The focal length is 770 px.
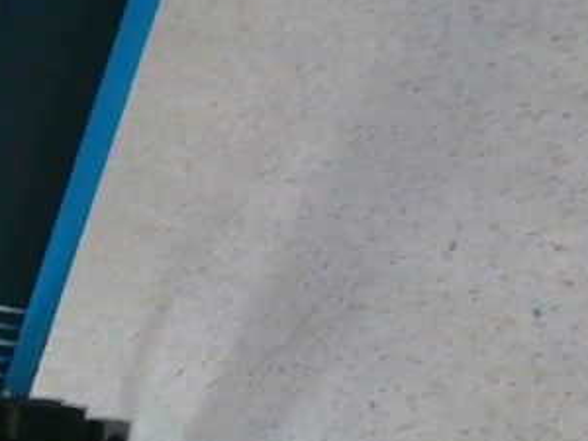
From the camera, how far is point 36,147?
759 millimetres

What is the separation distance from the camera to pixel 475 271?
1.396 ft

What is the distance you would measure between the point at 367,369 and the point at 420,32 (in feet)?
0.70

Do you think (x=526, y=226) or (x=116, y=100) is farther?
(x=116, y=100)

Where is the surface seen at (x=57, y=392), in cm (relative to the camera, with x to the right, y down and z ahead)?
(-22.0, 16.1, 70.0)

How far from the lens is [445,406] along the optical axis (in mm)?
419

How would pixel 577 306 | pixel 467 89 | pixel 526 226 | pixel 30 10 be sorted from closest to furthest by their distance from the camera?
pixel 577 306 → pixel 526 226 → pixel 467 89 → pixel 30 10

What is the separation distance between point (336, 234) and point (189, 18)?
0.28m

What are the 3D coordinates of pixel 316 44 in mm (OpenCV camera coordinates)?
(16, -125, 555)

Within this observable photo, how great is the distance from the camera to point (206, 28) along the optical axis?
654 mm

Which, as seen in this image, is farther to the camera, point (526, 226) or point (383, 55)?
point (383, 55)

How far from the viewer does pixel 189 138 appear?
0.64 meters

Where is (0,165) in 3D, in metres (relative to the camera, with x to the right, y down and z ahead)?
(-0.285, -0.053, 0.739)

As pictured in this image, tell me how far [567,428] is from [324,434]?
156mm

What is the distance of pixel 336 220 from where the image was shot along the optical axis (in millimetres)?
505

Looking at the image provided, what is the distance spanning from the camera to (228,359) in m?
0.55

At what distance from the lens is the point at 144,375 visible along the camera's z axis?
2.014 feet

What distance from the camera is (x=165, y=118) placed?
66.9cm

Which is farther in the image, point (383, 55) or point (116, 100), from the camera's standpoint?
point (116, 100)

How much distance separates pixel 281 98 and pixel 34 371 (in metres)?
0.41

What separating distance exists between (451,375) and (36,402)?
0.935 feet

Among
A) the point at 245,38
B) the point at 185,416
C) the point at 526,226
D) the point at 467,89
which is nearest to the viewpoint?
the point at 526,226

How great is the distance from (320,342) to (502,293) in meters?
0.13
